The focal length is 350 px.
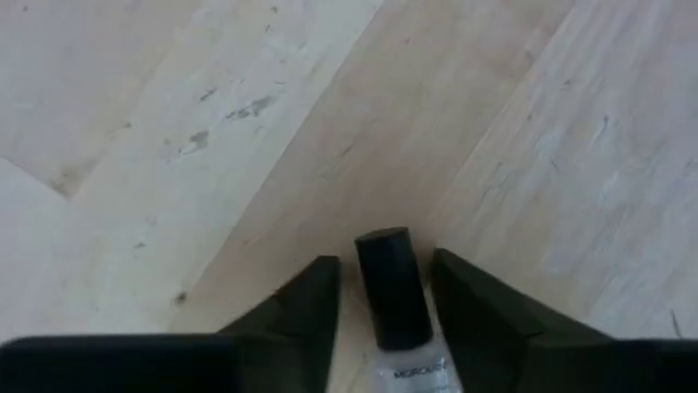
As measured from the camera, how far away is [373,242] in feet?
0.30

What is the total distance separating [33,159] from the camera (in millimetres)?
102

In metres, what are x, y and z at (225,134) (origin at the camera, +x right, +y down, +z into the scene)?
(-0.036, -0.018, 0.100)

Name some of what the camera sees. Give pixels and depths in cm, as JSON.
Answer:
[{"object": "small nail polish bottle", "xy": [394, 295], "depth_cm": 9.2}, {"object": "cap", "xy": [389, 272], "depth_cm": 9.1}]

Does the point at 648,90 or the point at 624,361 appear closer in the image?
the point at 624,361

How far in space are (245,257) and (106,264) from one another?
0.141 feet

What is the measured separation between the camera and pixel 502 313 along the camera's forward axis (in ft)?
0.22

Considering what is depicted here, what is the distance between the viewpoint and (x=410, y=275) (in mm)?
92

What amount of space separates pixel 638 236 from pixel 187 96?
0.437 feet

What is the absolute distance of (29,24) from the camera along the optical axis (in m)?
0.10

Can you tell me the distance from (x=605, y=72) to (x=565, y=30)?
1.6cm

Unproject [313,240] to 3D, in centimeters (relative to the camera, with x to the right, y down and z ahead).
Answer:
(-1.1, 1.2, 10.2)

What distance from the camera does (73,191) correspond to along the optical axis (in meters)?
0.10

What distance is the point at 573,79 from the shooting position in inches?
3.72

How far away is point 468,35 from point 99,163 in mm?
110

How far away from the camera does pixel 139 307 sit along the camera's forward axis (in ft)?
0.35

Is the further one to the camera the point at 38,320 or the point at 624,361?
the point at 38,320
